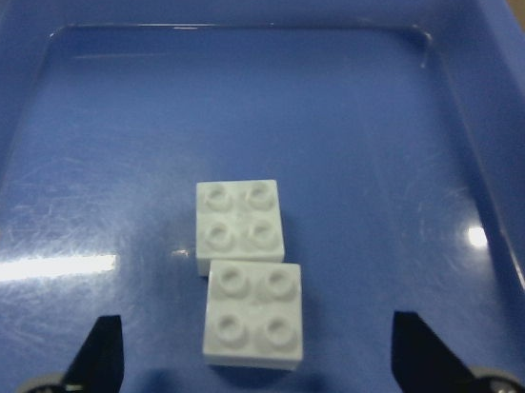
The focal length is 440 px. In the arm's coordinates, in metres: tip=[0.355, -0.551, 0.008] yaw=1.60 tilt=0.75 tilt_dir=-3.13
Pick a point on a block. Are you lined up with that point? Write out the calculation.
Block: pixel (252, 311)
Spot straight below the gripper: (254, 323)
Gap right in the image: about -0.001 m
Gap up in the image: about 0.000 m
Image right, in the arm's axes = (cos(yaw), sin(yaw)) = (cos(1.60), sin(1.60)) = (-0.029, 1.000)
Image up, in the arm's axes = (-sin(yaw), cos(yaw)) = (-1.000, -0.029)
Move = gap right * image right + gap up * image up = -0.001 * (-0.029, 1.000) + 0.000 * (-1.000, -0.029) = (0.000, -0.001) m
New position = tip + move = (0.355, -0.551) + (0.000, -0.001) = (0.355, -0.552) m
Distance to move = sqrt(0.000^2 + (-0.001)^2) = 0.001 m
Lined up (within 0.02 m)? 0.001 < 0.02, so yes
